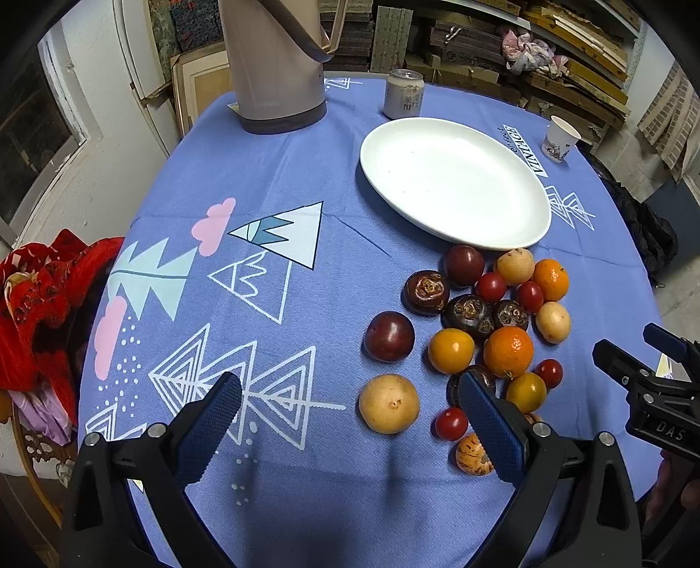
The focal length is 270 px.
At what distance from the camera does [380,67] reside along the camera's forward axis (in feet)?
3.156

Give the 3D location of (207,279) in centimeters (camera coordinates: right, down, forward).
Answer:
(-15.0, -1.9, 25.2)

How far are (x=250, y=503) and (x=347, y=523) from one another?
0.081 metres

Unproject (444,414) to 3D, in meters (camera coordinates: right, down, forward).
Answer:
(0.072, 0.090, 0.185)

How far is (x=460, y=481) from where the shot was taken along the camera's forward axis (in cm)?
17.3

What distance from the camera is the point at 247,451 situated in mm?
184

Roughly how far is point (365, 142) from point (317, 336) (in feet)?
0.789

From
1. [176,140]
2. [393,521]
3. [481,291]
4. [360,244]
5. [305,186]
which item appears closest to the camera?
[393,521]

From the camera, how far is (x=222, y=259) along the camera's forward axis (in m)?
0.262

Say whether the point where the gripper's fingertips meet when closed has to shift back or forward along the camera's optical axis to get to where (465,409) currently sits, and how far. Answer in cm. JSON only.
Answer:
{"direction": "back", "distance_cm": 2.8}

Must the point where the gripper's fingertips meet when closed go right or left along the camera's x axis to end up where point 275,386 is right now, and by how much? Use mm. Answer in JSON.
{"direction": "left", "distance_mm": 63}

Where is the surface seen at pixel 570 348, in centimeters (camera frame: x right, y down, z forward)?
(24.4, 5.7, 22.2)

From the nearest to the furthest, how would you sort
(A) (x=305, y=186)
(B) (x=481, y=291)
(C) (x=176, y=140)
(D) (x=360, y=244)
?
(B) (x=481, y=291)
(D) (x=360, y=244)
(A) (x=305, y=186)
(C) (x=176, y=140)

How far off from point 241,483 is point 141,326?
190mm

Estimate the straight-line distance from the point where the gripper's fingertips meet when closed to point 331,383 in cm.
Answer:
9.0

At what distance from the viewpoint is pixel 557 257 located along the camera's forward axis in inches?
10.75

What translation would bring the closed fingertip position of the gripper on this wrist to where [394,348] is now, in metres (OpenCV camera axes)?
(0.033, 0.004, 0.067)

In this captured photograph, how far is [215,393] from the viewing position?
8.7 cm

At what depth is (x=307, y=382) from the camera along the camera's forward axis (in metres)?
0.212

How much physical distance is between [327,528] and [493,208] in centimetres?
38.4

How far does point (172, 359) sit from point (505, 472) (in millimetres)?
270

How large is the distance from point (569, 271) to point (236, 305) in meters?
0.396

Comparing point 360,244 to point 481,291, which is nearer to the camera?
point 481,291

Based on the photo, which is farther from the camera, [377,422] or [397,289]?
[397,289]

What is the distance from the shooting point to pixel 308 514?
16.2 cm

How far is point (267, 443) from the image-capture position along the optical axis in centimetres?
18.8

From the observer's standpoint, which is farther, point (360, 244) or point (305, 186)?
point (305, 186)
